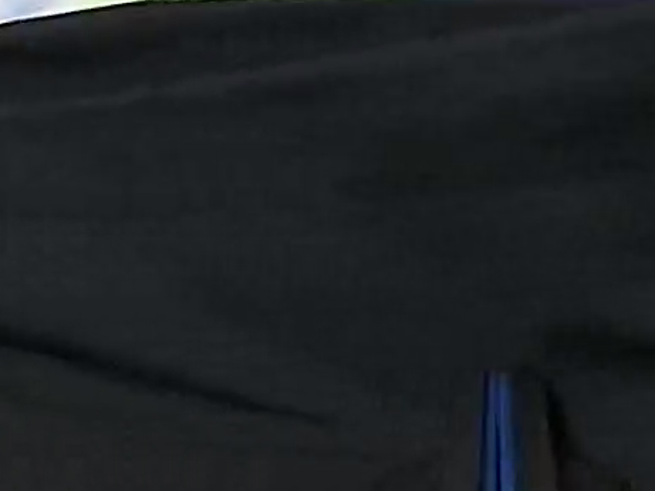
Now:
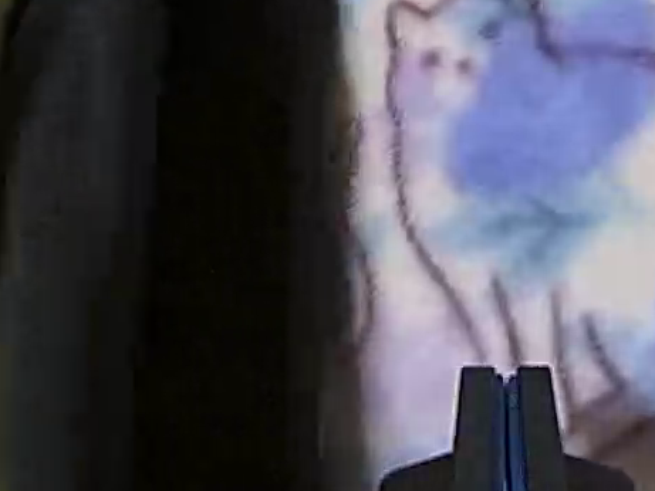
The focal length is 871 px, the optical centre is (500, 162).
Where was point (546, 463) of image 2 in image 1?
on the gripper
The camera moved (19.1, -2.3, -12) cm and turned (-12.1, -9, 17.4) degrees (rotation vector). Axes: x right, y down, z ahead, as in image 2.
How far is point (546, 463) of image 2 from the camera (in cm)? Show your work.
Same point in image 1: it moves with the camera, so can't triangulate
Depth: about 9.7 cm
